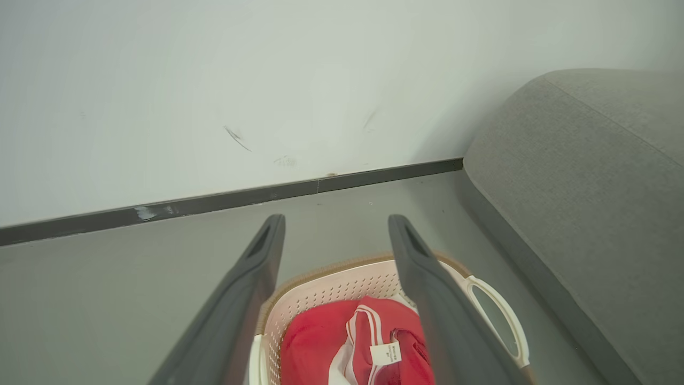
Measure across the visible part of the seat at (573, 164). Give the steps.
True span ≈ 44.3 cm
Edge pixels: (573, 69), (573, 339)
Span in the image = 339 - 69 = 270 px
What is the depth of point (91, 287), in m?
0.40
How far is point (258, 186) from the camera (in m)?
0.57
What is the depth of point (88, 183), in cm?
43.3
